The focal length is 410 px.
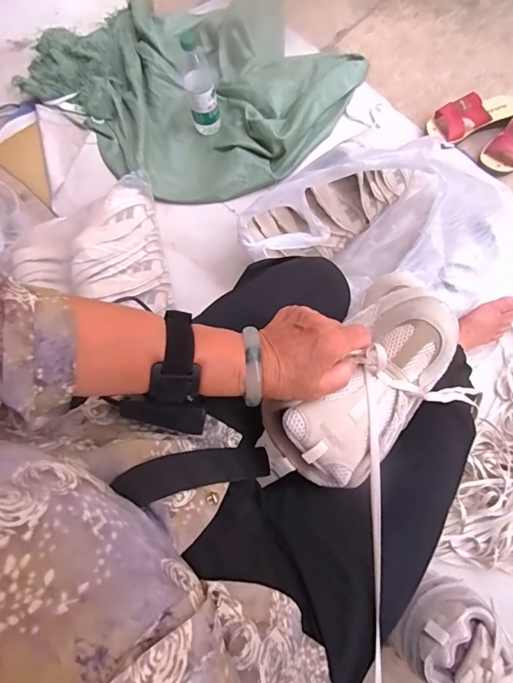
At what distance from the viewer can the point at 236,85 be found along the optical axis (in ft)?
3.134

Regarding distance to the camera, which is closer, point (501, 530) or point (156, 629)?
point (156, 629)

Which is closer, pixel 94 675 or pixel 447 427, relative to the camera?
pixel 94 675

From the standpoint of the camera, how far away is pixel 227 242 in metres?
0.918

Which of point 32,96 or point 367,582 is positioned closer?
point 367,582

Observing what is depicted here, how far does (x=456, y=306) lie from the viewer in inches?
26.40

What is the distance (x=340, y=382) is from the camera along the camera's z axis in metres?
0.354

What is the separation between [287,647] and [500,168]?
104.2 cm

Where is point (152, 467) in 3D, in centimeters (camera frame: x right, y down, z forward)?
(-7.6, 9.2, 30.9)

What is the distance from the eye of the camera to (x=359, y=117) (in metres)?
0.976

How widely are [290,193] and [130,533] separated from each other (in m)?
0.588

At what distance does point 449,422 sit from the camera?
1.450ft

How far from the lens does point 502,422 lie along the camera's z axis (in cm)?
77.9

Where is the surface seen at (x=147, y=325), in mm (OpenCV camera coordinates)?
(-79, -12, 304)

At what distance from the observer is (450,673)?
21.81 inches

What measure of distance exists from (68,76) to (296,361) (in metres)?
1.029

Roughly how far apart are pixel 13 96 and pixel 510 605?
1.485 metres

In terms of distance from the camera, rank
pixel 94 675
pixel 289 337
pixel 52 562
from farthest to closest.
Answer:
1. pixel 289 337
2. pixel 52 562
3. pixel 94 675

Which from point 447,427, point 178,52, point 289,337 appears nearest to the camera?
point 289,337

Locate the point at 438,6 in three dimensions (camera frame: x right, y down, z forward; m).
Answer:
(0.500, -0.920, 1.096)

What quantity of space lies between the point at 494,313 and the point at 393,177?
335 mm

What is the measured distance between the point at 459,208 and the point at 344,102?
1.811 ft

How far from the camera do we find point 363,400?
1.202ft
